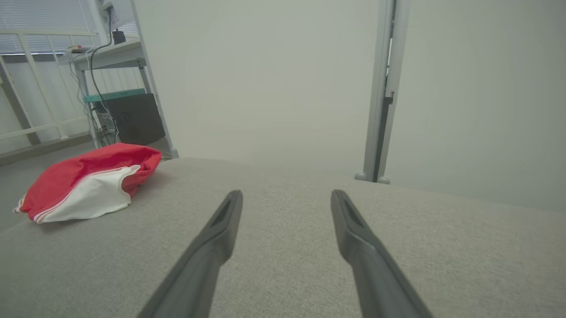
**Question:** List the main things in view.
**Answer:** Red and white cloth, gripper fingers, pale partition panels, desk, dark box-shaped object, railing, window blinds, carpet.

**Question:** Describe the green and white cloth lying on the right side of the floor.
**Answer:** The cloth on the floor is red and white, not green and white, and it lies crumpled on the left side.

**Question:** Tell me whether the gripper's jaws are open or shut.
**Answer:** The gripper's jaws are open, with a gap between them.

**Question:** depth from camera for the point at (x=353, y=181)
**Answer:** 43.0 cm

